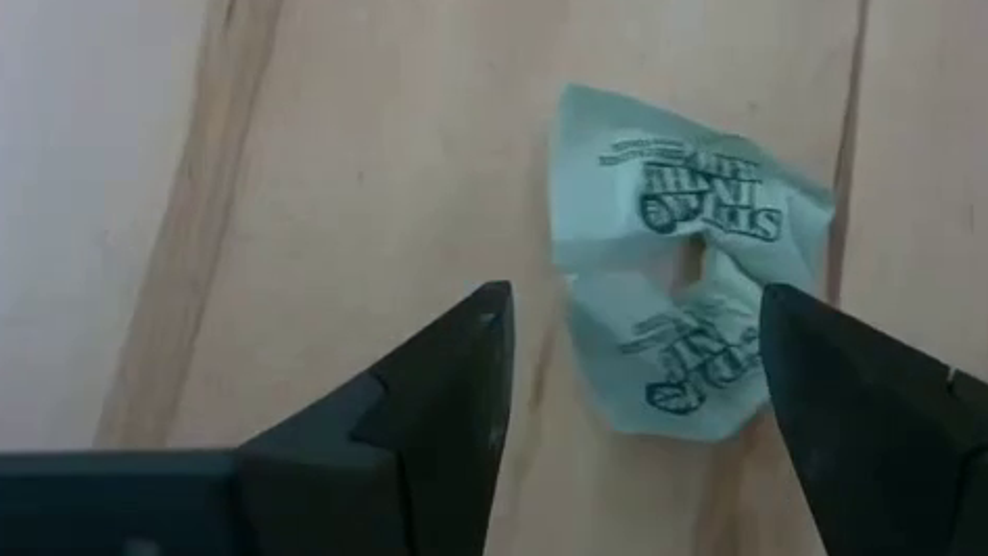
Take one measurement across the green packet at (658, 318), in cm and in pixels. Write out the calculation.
True size: about 5.8 cm
Endpoints: (632, 431), (703, 126)
Size in pixels = sqrt((703 - 632)^2 + (431 - 126)^2) = 313 px
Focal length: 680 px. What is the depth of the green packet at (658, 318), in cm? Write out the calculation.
Distance = focal length * true size / size in pixels = 680 * 5.8 / 313 = 12.6 cm
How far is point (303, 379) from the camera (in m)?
0.123
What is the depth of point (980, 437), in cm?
6.0
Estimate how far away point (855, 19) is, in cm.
14.7
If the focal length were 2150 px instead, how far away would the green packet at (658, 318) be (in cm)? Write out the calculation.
Distance = focal length * true size / size in pixels = 2150 * 5.8 / 313 = 39.8 cm
